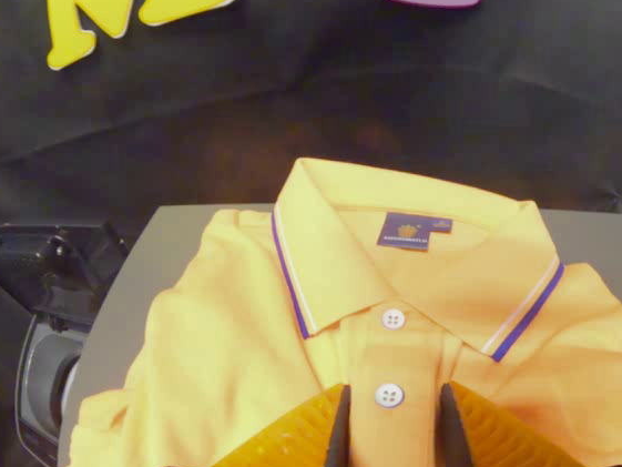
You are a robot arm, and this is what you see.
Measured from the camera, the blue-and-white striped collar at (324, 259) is 7 inches away.
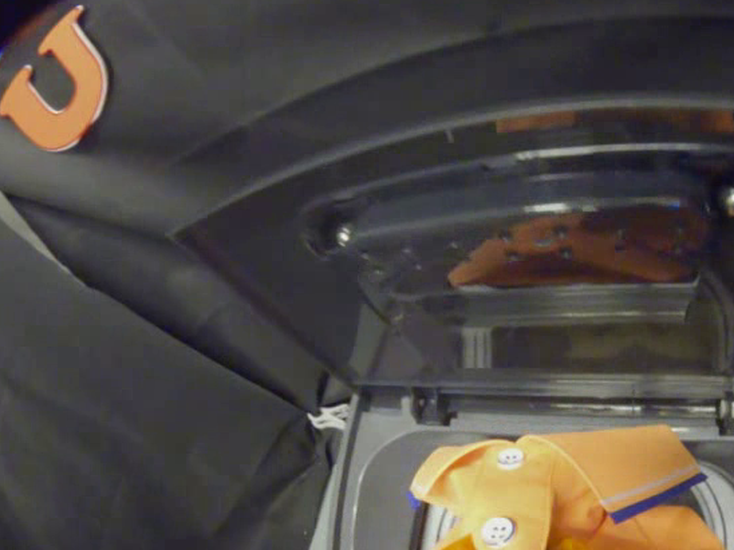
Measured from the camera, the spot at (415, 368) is 10 inches away.
